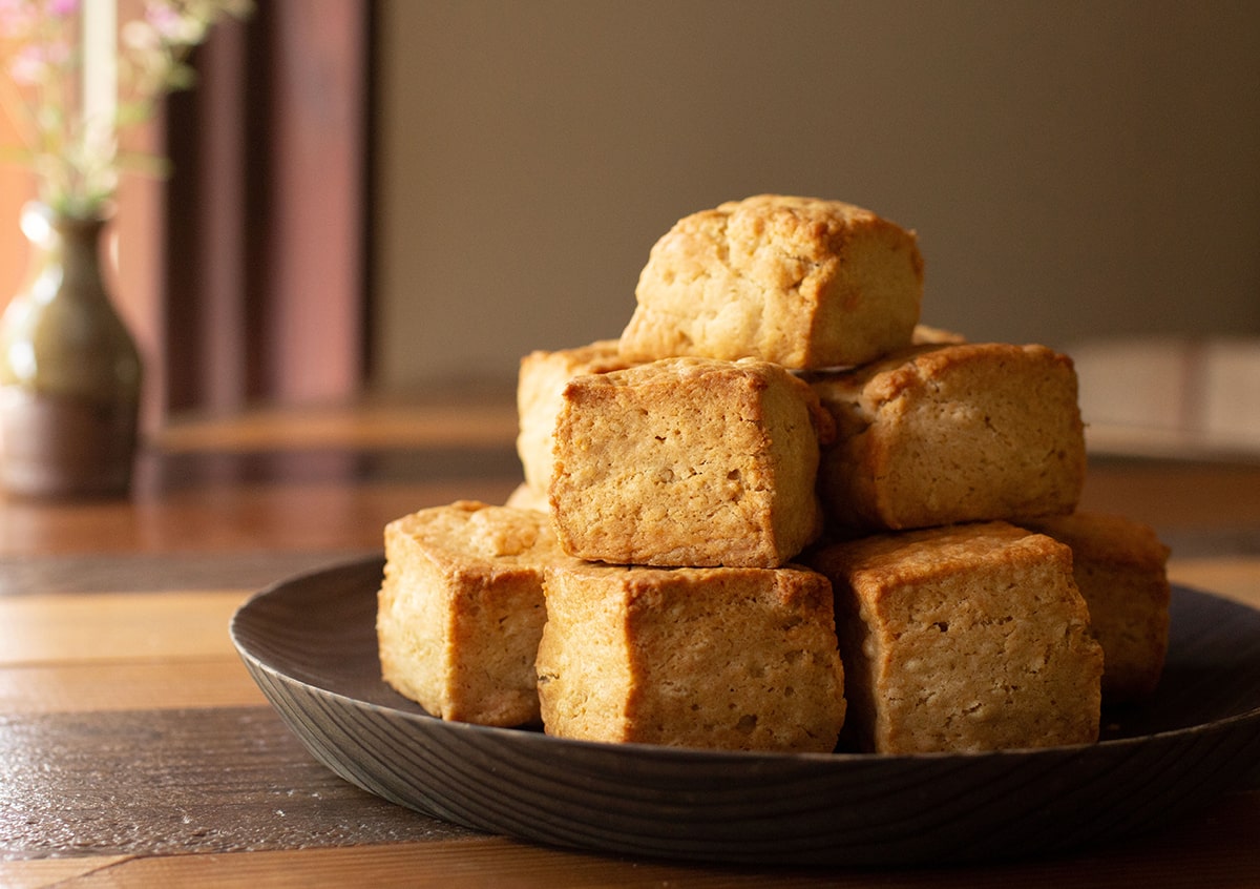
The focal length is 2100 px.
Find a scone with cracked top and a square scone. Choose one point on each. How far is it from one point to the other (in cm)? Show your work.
Scone with cracked top: pixel (779, 285), depth ≈ 42.6 cm
Square scone: pixel (691, 657), depth ≈ 37.8 cm
Offset in the image plane ≈ 7.3 cm
Depth offset = 42.6 − 37.8 = 4.8 cm
Straight-line distance = √(offset in the image plane² + depth offset²) = √(7.3² + 4.8²) = 8.7 cm
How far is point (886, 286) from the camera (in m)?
0.44
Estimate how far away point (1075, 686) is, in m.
0.39
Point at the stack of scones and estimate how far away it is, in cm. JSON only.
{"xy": [786, 523], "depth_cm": 39.7}
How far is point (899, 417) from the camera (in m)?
0.41
